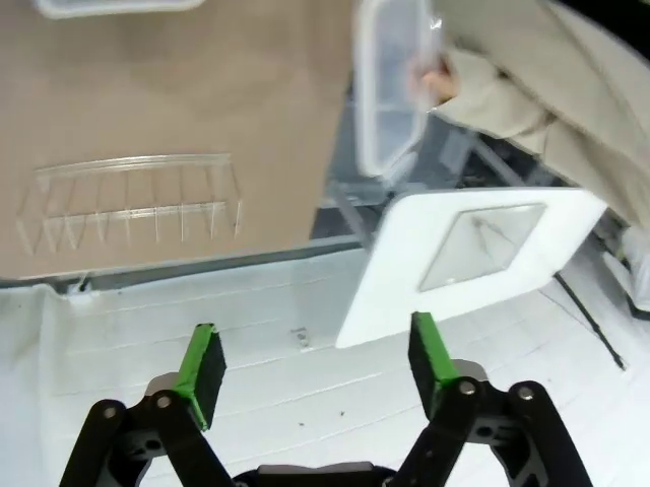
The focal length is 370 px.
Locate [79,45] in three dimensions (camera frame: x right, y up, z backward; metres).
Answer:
(-0.284, 0.239, -0.313)

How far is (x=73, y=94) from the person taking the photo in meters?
0.351

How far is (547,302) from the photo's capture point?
223.1cm

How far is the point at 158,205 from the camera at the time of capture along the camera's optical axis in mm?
521

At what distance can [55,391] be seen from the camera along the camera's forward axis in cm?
120.0

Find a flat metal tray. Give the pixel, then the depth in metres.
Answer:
(476, 245), 0.978 metres

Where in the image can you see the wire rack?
(131,207)

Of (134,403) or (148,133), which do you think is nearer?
(148,133)

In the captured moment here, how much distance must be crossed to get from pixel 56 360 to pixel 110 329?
12.42 inches

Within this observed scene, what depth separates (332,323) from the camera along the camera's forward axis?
5.920ft

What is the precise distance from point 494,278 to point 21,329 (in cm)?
203.9

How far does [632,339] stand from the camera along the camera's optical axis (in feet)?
6.831

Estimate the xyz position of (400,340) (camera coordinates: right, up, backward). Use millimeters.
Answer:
(386, -455, -1796)

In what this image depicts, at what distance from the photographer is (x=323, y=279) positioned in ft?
6.621

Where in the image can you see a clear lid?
(392, 81)

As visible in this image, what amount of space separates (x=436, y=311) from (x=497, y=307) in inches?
44.26

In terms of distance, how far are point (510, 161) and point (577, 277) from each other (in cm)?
138.4

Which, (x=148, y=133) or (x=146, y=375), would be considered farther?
(x=146, y=375)

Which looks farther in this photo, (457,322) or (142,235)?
(457,322)

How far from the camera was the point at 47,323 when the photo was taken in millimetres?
1361

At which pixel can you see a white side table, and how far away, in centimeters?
[407,294], 102.6 centimeters
